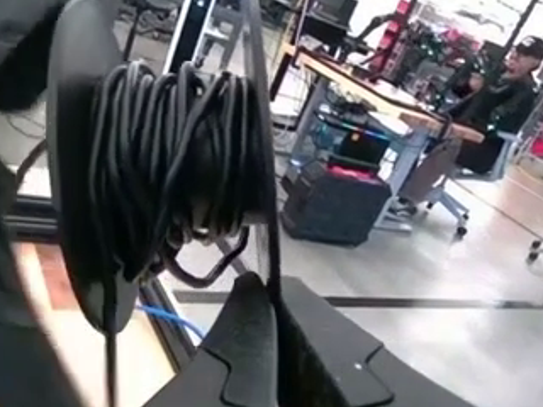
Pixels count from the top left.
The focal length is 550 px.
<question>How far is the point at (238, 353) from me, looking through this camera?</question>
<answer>About 0.07 m</answer>
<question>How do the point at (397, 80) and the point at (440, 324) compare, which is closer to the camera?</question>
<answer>The point at (440, 324)</answer>
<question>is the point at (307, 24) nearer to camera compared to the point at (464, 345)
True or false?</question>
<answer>False</answer>
